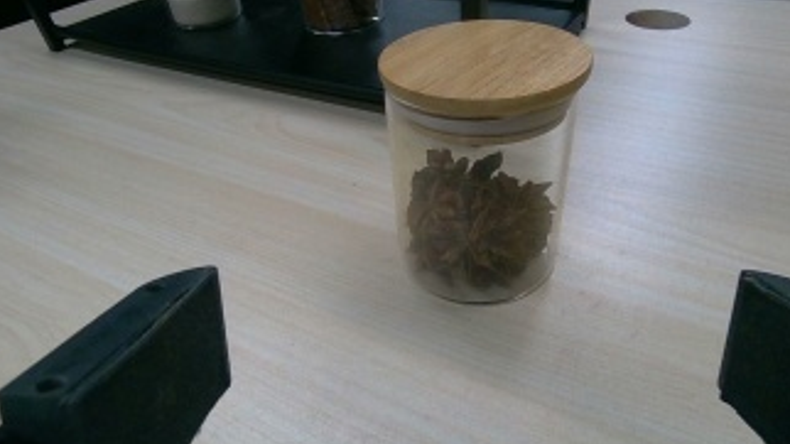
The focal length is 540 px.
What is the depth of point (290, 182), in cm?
27.5
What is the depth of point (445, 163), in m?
0.166
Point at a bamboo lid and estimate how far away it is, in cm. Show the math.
Location: (489, 67)
Endpoints: (379, 68), (590, 68)
Span in pixels = 590 - 379 = 211 px
True span ≈ 6.4 cm
Distance = focal length × true span / span in pixels = 540 × 6.4 / 211 = 16.4 cm
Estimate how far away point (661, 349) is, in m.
0.184
